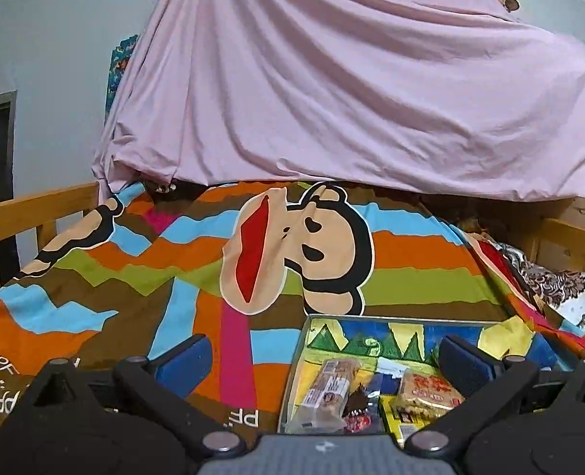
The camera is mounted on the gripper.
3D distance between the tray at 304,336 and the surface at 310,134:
52.0 cm.
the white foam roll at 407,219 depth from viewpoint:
Not in this picture.
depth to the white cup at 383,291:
White cup not found.
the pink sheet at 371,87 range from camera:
77.3 cm.
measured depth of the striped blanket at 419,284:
58.6 cm.
